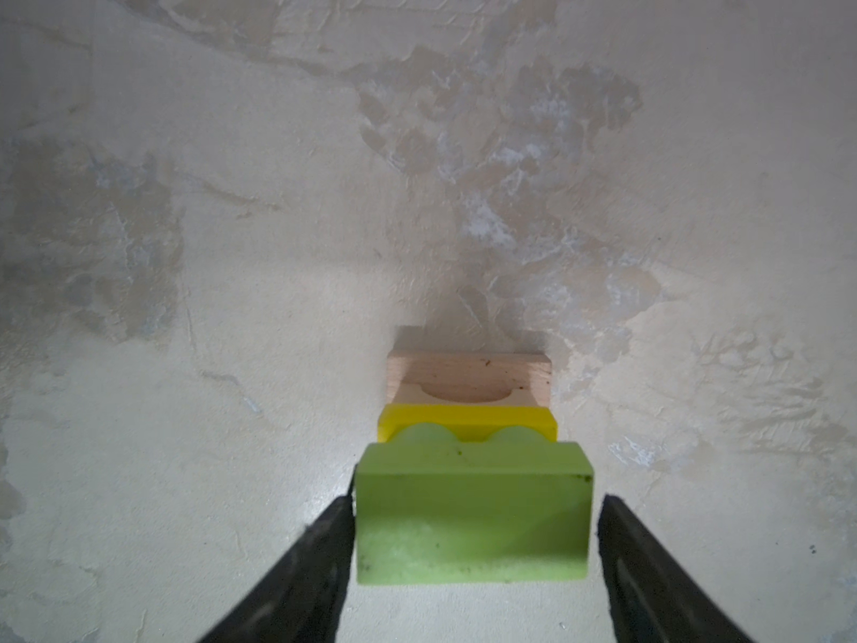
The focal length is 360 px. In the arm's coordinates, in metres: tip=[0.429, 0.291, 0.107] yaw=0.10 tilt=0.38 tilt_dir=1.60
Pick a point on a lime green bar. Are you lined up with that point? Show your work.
Lime green bar: pixel (473, 529)
Where the gripper would land: (474, 523)
Error right in the image ≈ 0.000 m
Error up in the image ≈ 0.001 m
Image right, in the arm's axes = (cos(yaw), sin(yaw)) = (cos(0.10), sin(0.10)) = (0.995, 0.100)
Image up, in the arm's axes = (-sin(yaw), cos(yaw)) = (-0.100, 0.995)
Move = error right × image right + error up × image up = 0.000 × (0.995, 0.100) + 0.001 × (-0.100, 0.995) = (0.000, 0.001) m
Goal = tip + move = (0.429, 0.291) + (0.000, 0.001) = (0.429, 0.292) m
Length of the move = √(0.000² + 0.001²) = 0.001 m
Lined up (within 0.02 m)? 0.001 < 0.02, so yes
